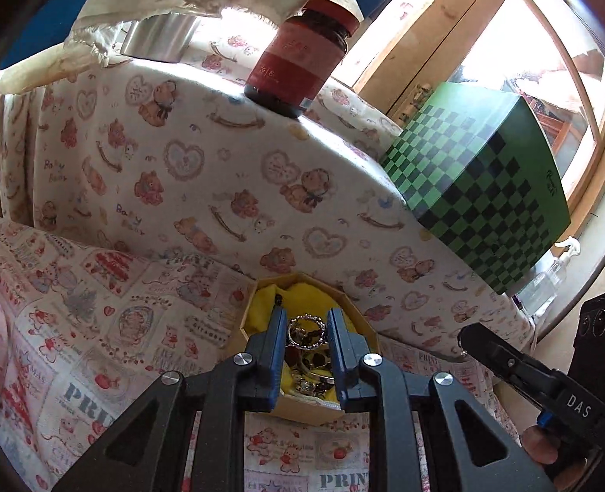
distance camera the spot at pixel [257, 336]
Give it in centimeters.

9.6

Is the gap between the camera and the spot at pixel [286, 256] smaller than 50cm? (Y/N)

Y.

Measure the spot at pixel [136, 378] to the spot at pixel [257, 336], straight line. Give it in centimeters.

9.8

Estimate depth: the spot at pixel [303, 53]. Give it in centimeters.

12.8

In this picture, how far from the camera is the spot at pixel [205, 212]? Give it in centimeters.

18.5

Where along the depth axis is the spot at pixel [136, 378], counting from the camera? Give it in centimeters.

10.7

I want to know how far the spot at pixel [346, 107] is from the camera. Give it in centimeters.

22.5

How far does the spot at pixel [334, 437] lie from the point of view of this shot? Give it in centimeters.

14.1

